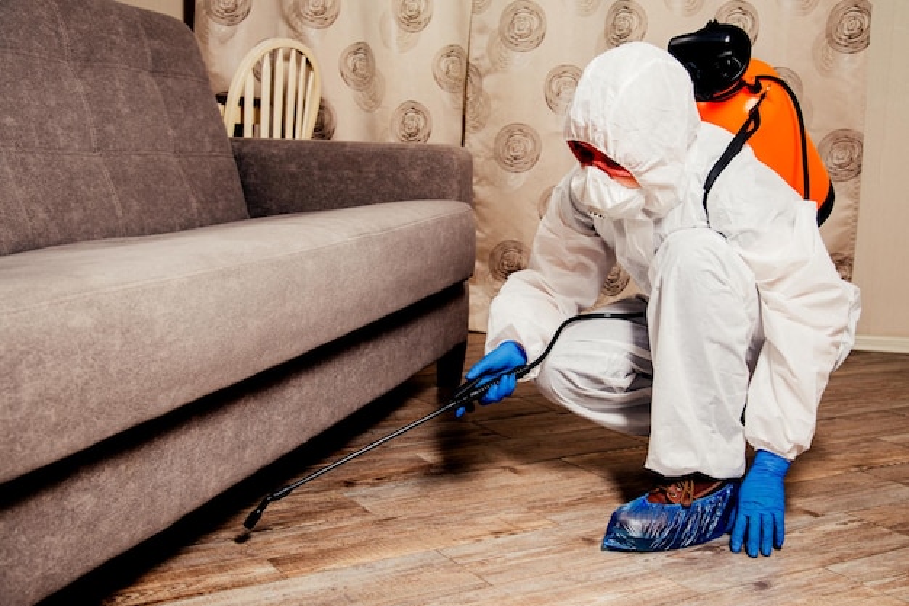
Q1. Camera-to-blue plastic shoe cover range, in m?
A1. 2.57 m

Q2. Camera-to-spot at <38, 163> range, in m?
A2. 2.85 m

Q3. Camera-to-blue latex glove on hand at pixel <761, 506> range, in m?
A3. 2.60 m

